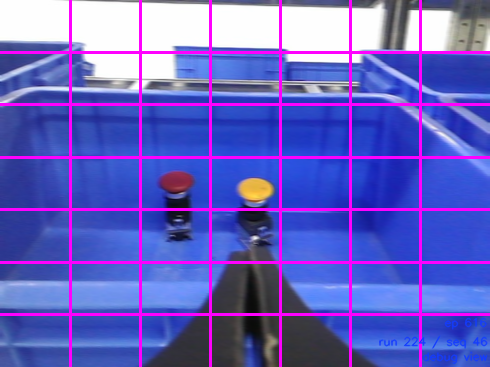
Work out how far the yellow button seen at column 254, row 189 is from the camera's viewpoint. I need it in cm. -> 39.3
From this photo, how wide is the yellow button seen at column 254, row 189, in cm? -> 3.8
